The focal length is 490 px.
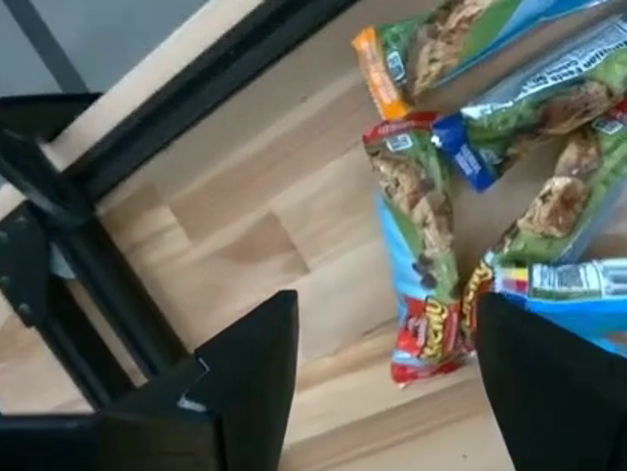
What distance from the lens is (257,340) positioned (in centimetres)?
8.0

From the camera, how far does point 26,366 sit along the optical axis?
0.349m

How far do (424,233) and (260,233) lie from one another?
0.094 metres

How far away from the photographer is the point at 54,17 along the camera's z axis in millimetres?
1261

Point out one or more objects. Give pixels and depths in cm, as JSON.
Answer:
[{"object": "black frame rail", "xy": [83, 209], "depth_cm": 27.6}]

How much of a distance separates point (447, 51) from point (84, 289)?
236mm

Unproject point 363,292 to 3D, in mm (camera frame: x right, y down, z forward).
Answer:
(26, 30, 252)

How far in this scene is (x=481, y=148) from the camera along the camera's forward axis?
195mm

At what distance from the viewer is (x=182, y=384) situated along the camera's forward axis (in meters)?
0.066

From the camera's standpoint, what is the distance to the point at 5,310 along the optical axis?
1.113ft

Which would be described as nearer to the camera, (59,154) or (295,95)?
(295,95)

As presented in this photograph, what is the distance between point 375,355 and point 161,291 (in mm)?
132

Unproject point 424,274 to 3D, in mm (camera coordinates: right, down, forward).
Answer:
(50, 17, 214)

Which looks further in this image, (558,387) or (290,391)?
(290,391)

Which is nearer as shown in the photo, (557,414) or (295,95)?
(557,414)

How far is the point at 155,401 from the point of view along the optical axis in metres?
0.062

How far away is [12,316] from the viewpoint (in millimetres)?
338

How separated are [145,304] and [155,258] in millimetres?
29
